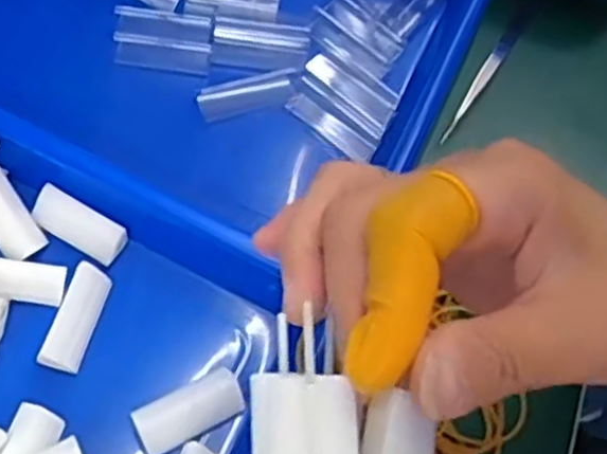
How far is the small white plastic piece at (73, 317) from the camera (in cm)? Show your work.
Edge pixels: (95, 266), (53, 370)
Physical span ≈ 5.0 cm
Apparent span = √((95 - 53)² + (370 - 266)²) = 112 px
Focal length ≈ 760 px
Distance = focal length · physical span / apparent span = 760 · 5.0 / 112 = 33.9 cm
